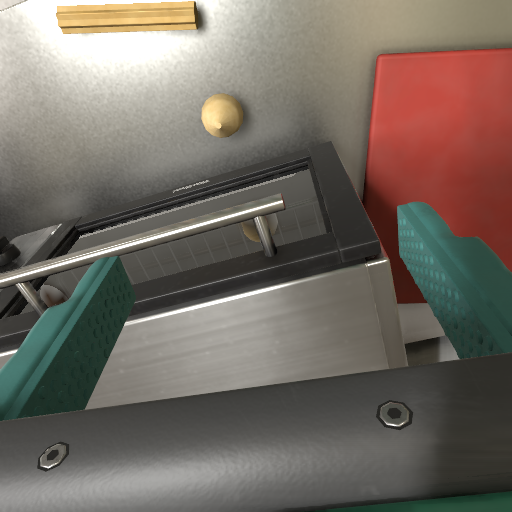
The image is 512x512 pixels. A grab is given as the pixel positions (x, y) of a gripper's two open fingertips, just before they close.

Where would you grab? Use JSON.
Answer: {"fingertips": [[197, 137], [247, 96]]}

